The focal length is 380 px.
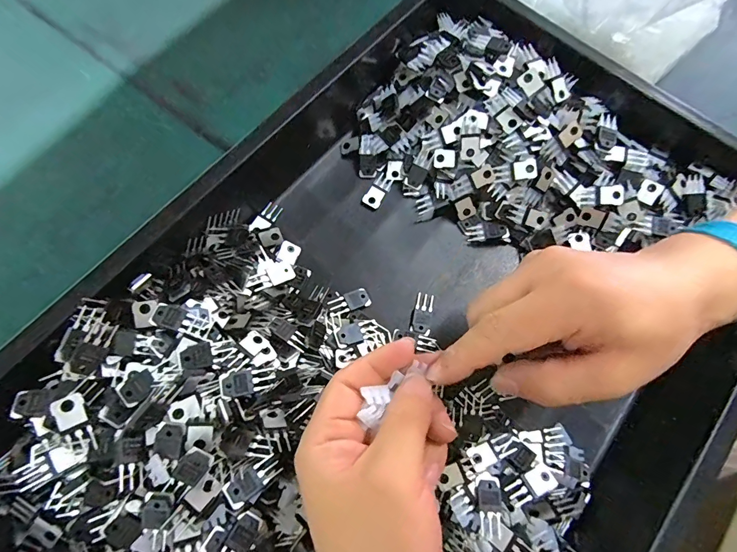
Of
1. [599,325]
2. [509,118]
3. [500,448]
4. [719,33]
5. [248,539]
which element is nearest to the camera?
[599,325]

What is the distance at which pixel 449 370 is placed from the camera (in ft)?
0.65

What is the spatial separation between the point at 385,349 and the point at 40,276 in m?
0.29

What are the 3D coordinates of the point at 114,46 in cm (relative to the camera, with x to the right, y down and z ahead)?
(-25.8, -23.4, 38.9)

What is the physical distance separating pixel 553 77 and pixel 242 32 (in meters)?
0.31

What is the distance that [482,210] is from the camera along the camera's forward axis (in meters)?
0.34

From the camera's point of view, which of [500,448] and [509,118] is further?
[509,118]

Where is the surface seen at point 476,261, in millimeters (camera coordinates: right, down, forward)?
(94, -13, 332)

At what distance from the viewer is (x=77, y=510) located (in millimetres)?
233

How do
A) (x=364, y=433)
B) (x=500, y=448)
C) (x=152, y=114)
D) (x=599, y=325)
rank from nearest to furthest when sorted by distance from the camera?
1. (x=599, y=325)
2. (x=364, y=433)
3. (x=500, y=448)
4. (x=152, y=114)

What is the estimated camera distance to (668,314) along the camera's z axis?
6.92 inches

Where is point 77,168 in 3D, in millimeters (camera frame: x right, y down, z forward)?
(-262, -97, 345)

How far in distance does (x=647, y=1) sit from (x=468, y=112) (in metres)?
0.17

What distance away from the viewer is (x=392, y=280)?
1.064 ft

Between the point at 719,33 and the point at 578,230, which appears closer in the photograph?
the point at 578,230

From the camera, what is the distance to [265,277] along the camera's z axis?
305mm

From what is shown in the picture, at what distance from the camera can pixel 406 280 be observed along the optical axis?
32.5 cm

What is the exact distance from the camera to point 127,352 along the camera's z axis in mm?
241

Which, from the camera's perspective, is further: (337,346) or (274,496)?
(337,346)

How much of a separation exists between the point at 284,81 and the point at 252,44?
0.06 m

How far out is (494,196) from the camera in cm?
32.6

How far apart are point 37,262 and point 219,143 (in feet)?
0.59

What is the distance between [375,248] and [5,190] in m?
0.34
